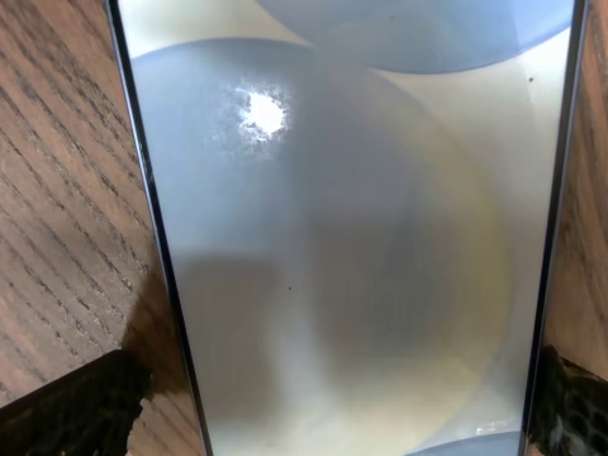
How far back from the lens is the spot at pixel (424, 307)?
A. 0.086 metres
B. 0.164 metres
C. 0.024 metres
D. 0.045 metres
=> A
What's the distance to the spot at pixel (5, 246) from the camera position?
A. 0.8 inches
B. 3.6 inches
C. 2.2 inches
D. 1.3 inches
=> B
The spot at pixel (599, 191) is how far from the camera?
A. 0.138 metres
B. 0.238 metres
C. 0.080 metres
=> C
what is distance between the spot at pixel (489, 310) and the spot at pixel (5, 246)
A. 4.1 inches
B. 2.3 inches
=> A
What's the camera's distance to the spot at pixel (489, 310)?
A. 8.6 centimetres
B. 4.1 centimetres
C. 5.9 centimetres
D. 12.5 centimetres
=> A
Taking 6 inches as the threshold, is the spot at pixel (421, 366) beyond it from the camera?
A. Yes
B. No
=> B
